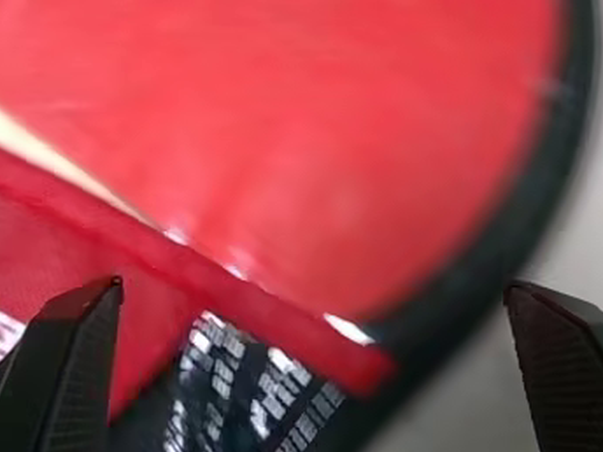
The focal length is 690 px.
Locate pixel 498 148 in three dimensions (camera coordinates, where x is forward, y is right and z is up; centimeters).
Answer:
(20.7, 5.9, 2.3)

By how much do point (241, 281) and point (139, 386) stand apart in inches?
1.56

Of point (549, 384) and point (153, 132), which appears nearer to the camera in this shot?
point (549, 384)

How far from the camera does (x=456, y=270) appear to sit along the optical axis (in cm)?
19.8

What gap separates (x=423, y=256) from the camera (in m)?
0.198

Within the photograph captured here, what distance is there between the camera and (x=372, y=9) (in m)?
0.213

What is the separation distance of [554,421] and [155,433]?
0.109 m

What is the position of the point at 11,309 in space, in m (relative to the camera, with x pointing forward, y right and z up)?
(0.190, -0.081, -0.023)

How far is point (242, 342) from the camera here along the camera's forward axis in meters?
0.190

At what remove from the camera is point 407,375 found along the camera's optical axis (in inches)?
7.55

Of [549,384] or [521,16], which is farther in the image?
[521,16]

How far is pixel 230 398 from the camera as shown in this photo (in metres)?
0.187

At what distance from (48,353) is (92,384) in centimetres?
1.3

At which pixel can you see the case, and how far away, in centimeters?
[256,65], 20.8 centimeters

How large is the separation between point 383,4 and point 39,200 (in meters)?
0.118

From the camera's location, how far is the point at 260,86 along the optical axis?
20.7cm

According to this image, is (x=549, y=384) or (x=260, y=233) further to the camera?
(x=260, y=233)

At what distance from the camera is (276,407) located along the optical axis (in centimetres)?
18.7
